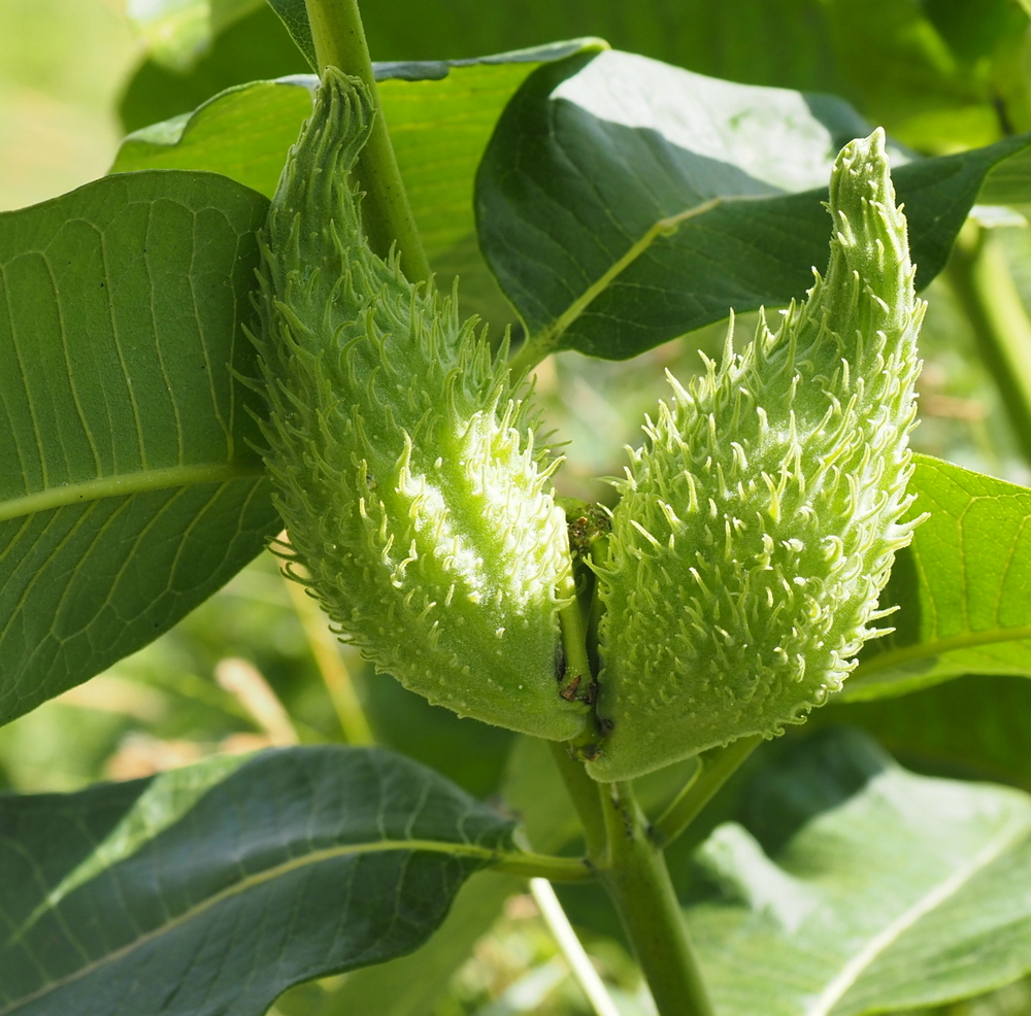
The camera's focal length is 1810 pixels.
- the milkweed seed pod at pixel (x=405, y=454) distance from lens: 9.5 in
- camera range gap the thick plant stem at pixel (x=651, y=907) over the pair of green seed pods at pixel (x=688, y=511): 2.0 in
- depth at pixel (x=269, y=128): 12.0 in
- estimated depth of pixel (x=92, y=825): 13.7 in
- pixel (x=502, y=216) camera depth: 12.1 in
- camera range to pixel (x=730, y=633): 9.5 in
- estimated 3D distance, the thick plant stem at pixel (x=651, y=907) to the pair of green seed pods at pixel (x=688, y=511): 3.3 in
